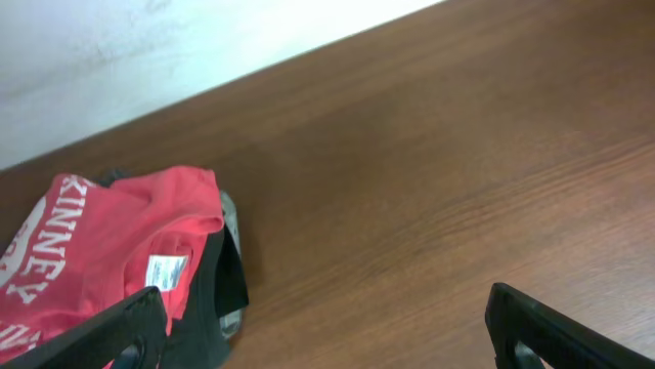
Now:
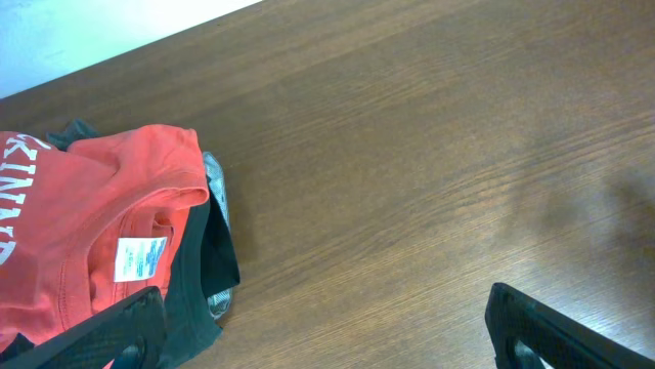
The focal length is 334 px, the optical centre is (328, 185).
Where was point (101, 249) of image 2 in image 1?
[135, 265]
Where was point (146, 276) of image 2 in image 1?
[170, 288]
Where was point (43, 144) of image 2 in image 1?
[90, 182]
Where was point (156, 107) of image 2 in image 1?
[180, 154]
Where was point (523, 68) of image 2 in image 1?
[497, 114]
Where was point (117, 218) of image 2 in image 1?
[148, 240]
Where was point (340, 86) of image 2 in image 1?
[338, 134]
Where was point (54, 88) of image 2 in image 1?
[95, 141]
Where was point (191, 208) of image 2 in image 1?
[209, 234]
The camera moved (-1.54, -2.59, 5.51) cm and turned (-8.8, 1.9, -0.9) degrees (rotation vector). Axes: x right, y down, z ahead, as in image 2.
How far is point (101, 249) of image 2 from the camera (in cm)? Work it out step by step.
Same point in image 1: (135, 265)
Lens distortion: small
Corrected for the turn = (135, 265) rotated by (8.8, -1.9, 0.9) degrees = (124, 210)
Shift in y = 210 - 249 = -39 px
Pixels from centre = 210 - 185 = 25 px
Depth = (focal length · move down - pixels from centre · move ahead) / shift = (334 · (-2.59) - 25 · 5.51) / (-39) = (-865.06 - 137.75) / (-39) = -1002.81 / (-39) = 25.7 cm
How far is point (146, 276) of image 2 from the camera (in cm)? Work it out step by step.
Same point in image 1: (170, 288)
Lens distortion: small
Corrected for the turn = (170, 288) rotated by (8.8, -1.9, 0.9) degrees = (161, 233)
Shift in y = 233 - 276 = -43 px
Pixels from centre = 233 - 185 = 48 px
Depth = (focal length · move down - pixels from centre · move ahead) / shift = (334 · (-2.59) - 48 · 5.51) / (-43) = (-865.06 - 264.48) / (-43) = -1129.54 / (-43) = 26.3 cm
